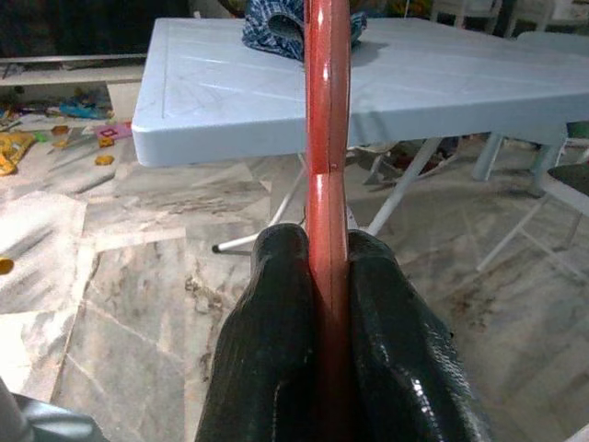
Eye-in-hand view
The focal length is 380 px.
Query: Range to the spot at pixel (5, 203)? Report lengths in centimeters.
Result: The spot at pixel (5, 203) sits about 142.1 cm away.
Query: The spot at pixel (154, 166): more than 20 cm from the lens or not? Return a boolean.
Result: True
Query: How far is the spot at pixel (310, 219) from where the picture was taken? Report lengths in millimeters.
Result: The depth is 86 mm.
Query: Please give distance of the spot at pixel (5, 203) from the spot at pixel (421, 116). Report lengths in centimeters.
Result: That's roughly 159.1 cm.
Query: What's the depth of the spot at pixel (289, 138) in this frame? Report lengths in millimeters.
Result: Somewhere near 423 mm.
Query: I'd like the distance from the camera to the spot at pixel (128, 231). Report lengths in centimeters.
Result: Roughly 130.5 cm from the viewpoint.
